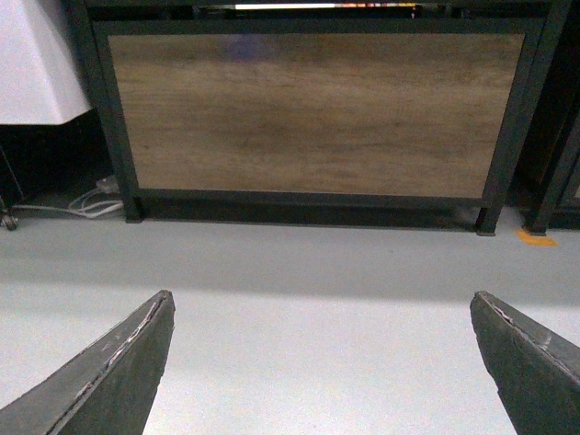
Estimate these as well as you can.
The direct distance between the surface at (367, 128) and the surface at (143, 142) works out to 603 millimetres.
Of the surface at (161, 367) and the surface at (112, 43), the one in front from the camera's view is the surface at (161, 367).
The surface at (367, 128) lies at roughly 935 millimetres from the camera.
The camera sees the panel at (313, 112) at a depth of 924 millimetres.
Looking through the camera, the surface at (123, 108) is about 959 millimetres away.
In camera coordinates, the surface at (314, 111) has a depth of 922 millimetres.
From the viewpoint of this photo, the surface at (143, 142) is 1005 millimetres away.
